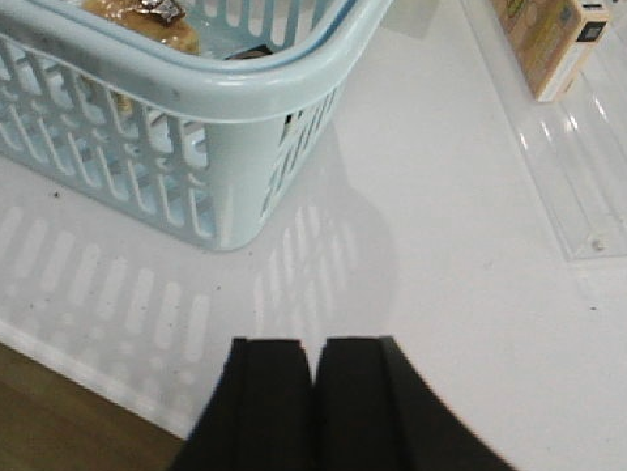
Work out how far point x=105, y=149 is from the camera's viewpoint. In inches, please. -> 14
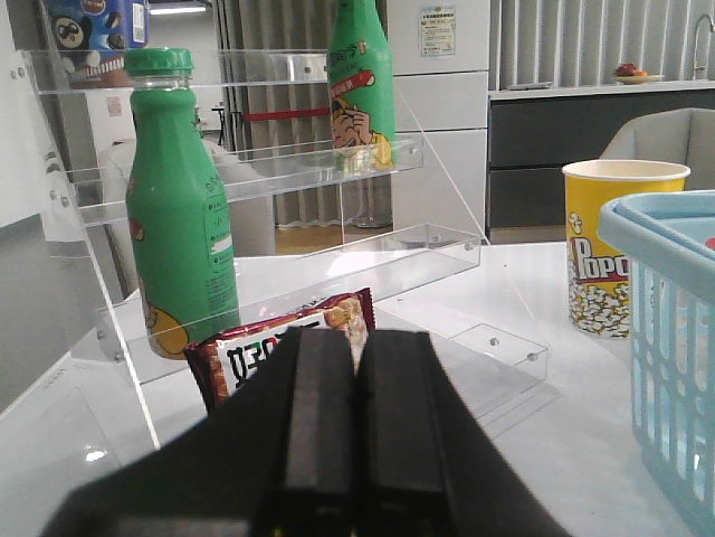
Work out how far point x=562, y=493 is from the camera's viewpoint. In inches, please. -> 15
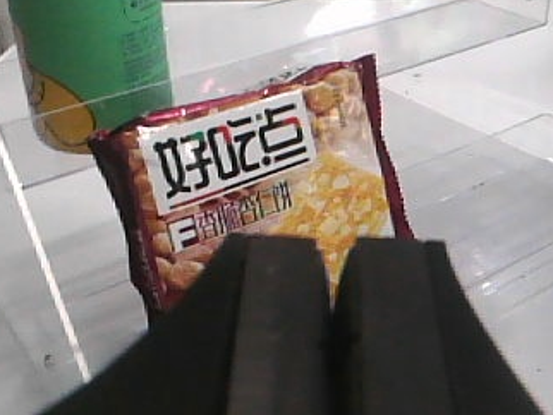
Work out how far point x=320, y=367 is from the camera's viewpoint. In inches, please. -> 3
